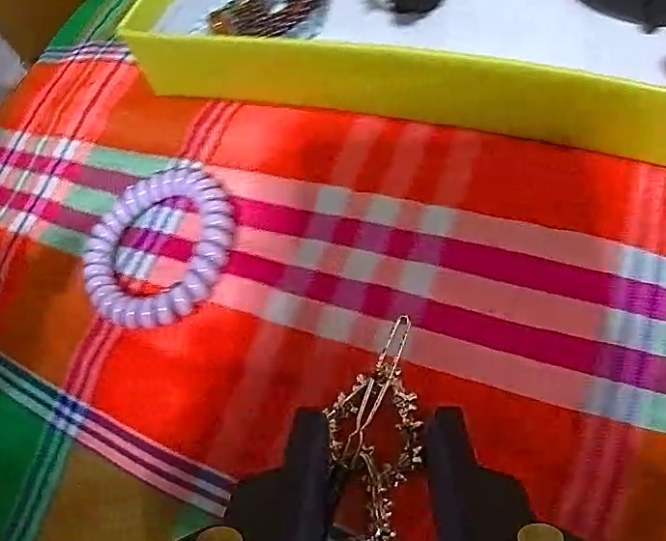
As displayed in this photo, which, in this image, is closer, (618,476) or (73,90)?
(618,476)

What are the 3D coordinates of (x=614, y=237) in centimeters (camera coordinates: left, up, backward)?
(-6.9, 0.8, -13.5)

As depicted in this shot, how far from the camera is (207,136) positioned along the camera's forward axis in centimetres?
19.2

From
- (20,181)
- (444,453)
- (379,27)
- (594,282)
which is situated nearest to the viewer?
(444,453)

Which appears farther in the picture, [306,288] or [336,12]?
[336,12]

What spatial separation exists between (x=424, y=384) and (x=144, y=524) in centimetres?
8.1

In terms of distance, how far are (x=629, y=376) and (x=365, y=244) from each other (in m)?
0.074

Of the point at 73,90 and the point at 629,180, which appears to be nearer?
the point at 629,180

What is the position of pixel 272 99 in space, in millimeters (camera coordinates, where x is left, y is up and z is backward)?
(20, 55, -187)

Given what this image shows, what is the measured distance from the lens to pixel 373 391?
133mm

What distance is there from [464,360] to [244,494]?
6.4 centimetres

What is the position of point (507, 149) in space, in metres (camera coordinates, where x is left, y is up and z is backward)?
(-0.048, 0.033, -0.156)

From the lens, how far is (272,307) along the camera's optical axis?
0.510 ft

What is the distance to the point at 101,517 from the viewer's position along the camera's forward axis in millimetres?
143

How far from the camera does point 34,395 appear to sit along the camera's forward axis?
0.168 m

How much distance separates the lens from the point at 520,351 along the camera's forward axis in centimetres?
13.1

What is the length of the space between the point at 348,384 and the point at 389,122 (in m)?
0.079

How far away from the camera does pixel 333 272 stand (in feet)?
0.508

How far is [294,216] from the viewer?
167mm

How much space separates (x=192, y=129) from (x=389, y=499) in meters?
0.136

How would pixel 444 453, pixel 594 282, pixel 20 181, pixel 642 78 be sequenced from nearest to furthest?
pixel 444 453 → pixel 594 282 → pixel 642 78 → pixel 20 181

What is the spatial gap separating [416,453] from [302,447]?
0.110 feet

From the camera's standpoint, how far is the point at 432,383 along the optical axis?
134 mm
